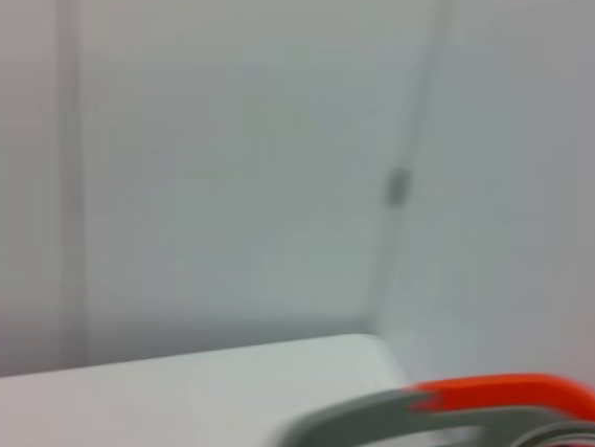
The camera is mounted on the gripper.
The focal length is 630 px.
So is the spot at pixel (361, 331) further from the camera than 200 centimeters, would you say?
No
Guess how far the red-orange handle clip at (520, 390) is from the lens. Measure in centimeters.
About 46.3 centimeters
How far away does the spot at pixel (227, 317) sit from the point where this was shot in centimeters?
About 78.8 centimeters
